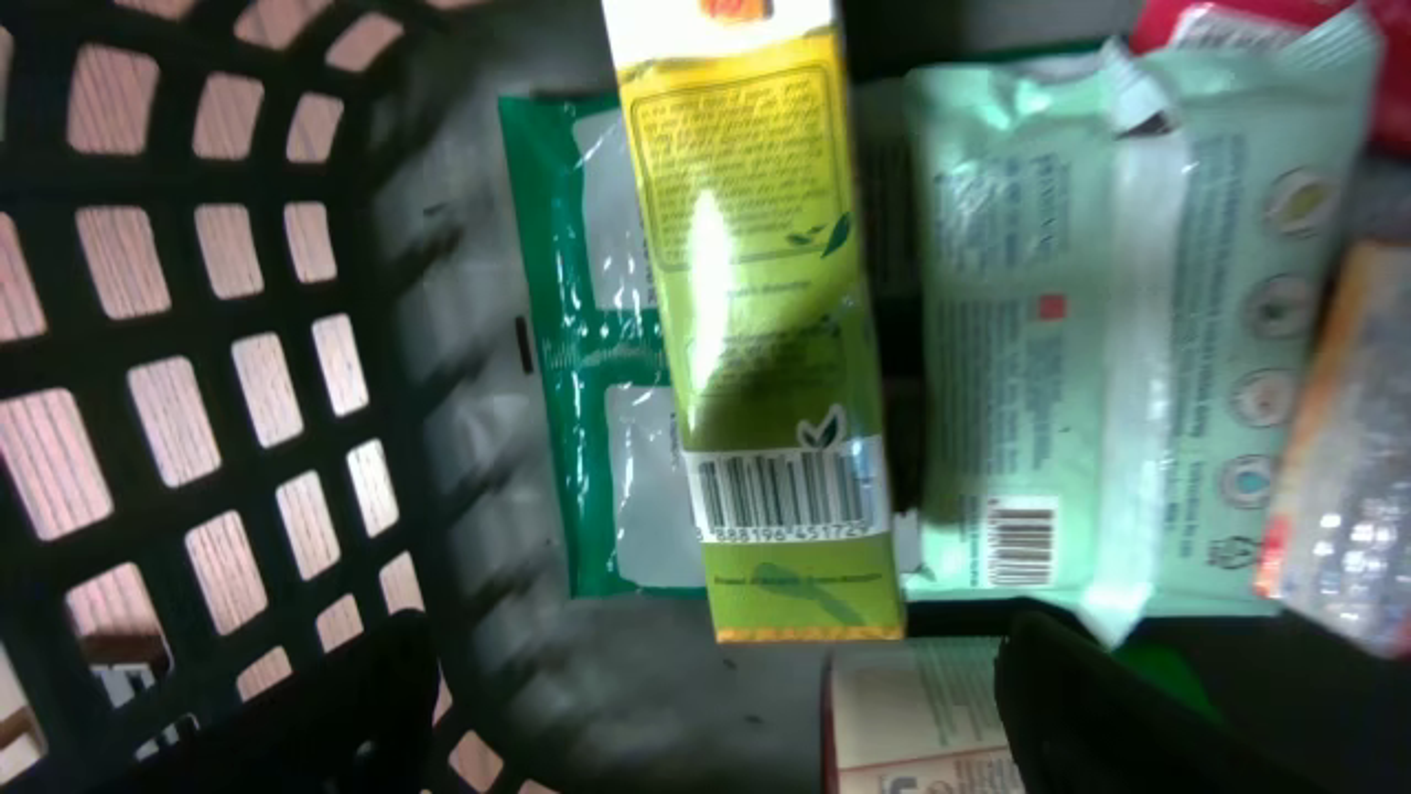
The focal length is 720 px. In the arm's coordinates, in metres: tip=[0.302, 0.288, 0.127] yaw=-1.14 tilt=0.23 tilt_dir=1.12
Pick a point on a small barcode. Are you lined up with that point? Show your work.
Small barcode: pixel (1021, 519)
Going straight down, the gripper lands at: (738, 516)
Offset right in the picture ≈ 0.062 m
Offset up in the picture ≈ -0.013 m
Picture right, in the arm's axes = (cos(yaw), sin(yaw)) = (cos(-1.14), sin(-1.14)) = (0.418, -0.909)
Picture up, in the arm's axes = (-sin(yaw), cos(yaw)) = (0.909, 0.418)
Move = offset right * picture right + offset up * picture up = 0.062 * (0.418, -0.909) + (-0.013) * (0.909, 0.418) = (0.014, -0.062) m
New position = tip + move = (0.302, 0.288) + (0.014, -0.062) = (0.316, 0.226) m
Length of the move = sqrt(0.014^2 + (-0.062)^2) = 0.064 m
Lined up (within 0.02 m)? 0.064 >= 0.02, so no
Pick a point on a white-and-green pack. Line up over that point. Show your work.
White-and-green pack: pixel (1134, 177)
Going straight down, the gripper lands at: (738, 516)
Offset right in the picture ≈ 0.071 m
Offset up in the picture ≈ 0.062 m
Picture right, in the arm's axes = (cos(yaw), sin(yaw)) = (cos(-1.14), sin(-1.14)) = (0.418, -0.909)
Picture up, in the arm's axes = (-sin(yaw), cos(yaw)) = (0.909, 0.418)
Move = offset right * picture right + offset up * picture up = 0.071 * (0.418, -0.909) + 0.062 * (0.909, 0.418) = (0.086, -0.039) m
New position = tip + move = (0.302, 0.288) + (0.086, -0.039) = (0.388, 0.249) m
Length of the move = sqrt(0.086^2 + (-0.039)^2) = 0.094 m
Already lined up (within 0.02 m)? 0.094 >= 0.02, so no
